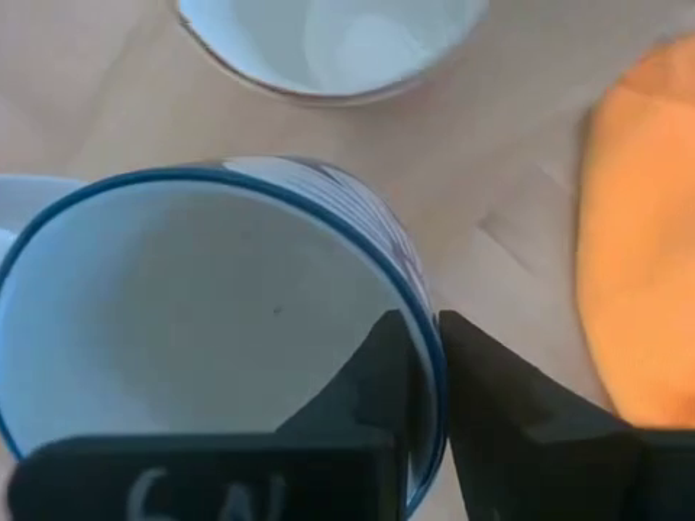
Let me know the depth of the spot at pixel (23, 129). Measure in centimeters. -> 30.9 cm
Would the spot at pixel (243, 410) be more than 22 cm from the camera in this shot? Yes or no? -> No
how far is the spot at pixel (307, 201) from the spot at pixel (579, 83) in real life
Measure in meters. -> 0.191 m
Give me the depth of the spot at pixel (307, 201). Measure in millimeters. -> 91 mm
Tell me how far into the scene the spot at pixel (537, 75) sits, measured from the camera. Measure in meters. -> 0.222 m
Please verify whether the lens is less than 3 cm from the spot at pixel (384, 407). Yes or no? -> No
